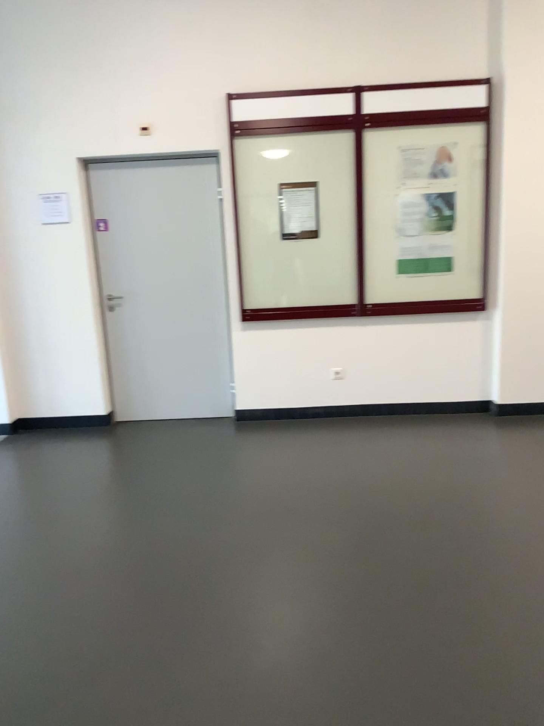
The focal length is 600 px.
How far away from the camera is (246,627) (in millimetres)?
2227

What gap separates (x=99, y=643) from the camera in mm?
2176

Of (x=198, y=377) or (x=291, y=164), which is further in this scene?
(x=198, y=377)

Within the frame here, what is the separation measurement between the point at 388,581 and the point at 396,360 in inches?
93.9

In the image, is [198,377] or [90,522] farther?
[198,377]

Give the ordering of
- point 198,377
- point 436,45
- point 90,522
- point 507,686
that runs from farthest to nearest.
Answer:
1. point 198,377
2. point 436,45
3. point 90,522
4. point 507,686

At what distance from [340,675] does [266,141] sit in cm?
349

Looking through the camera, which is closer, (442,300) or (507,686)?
(507,686)

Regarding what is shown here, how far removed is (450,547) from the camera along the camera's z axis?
2.70 metres

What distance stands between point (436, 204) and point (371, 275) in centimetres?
68

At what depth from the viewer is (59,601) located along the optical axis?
245 cm

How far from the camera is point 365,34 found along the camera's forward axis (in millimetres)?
4168

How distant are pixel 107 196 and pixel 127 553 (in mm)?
2820

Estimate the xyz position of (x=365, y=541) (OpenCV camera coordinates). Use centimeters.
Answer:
(43, 84, 279)

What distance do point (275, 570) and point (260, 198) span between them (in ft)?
9.01

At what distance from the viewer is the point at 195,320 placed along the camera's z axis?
15.5ft

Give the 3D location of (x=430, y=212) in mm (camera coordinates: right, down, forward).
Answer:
(1137, -1069, 4352)

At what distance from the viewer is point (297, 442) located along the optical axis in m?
4.22

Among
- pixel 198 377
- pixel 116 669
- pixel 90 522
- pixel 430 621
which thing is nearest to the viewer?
pixel 116 669

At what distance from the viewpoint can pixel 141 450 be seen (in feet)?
13.7

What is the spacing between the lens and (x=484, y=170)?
4.28 metres

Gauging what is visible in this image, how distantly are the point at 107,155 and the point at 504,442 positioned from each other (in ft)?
11.2

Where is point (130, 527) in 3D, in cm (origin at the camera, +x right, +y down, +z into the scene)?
(-72, 84, 305)
